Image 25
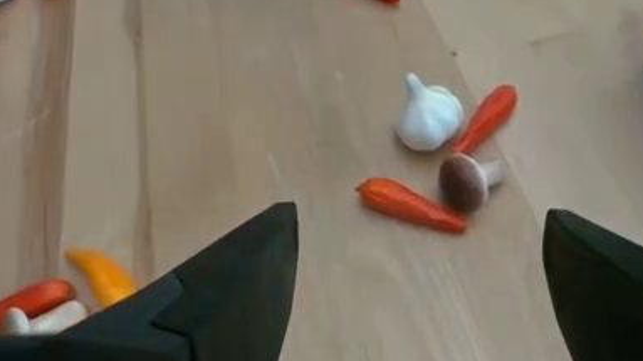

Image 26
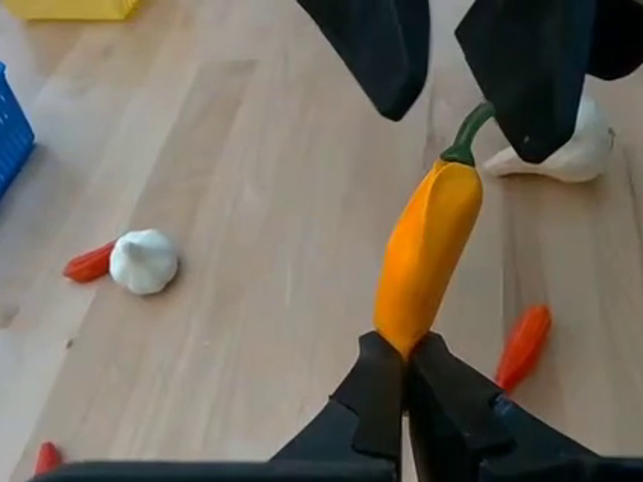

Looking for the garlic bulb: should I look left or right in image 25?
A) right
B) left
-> A)
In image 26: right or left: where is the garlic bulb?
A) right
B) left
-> B)
